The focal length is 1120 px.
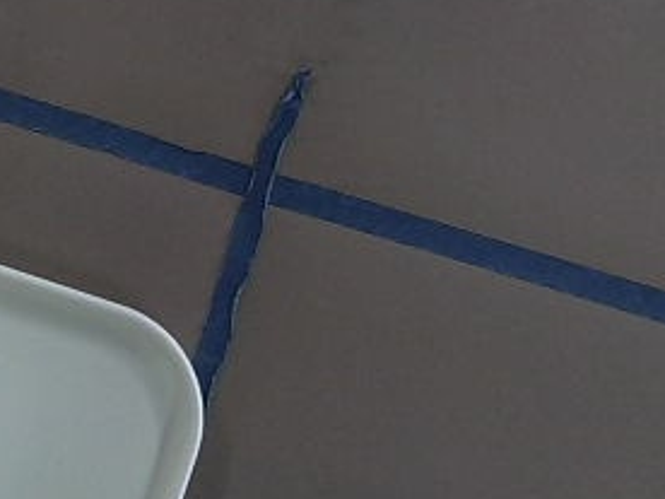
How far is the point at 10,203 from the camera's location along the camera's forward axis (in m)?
0.337

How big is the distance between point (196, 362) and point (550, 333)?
4.37 inches

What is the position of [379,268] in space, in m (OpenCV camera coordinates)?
(0.014, 0.006, 0.356)

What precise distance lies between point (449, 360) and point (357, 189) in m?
0.060

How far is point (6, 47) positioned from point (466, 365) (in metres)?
0.175

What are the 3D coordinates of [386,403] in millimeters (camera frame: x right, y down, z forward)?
(16, 48, 352)

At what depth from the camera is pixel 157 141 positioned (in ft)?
1.138

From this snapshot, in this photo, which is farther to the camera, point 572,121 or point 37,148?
point 572,121

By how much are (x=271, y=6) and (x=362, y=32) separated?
30 millimetres

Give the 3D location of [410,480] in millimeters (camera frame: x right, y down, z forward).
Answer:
(24, 71, 351)

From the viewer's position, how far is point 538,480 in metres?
0.358

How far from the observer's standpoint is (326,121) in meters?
0.357

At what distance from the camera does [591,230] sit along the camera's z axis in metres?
0.369

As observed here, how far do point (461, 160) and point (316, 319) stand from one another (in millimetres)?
68

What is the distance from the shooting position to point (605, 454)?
0.363 meters

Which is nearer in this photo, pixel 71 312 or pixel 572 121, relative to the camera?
pixel 71 312

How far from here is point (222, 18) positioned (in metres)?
0.354

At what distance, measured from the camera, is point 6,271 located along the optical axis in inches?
12.92

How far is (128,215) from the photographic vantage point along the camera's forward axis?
13.52 inches
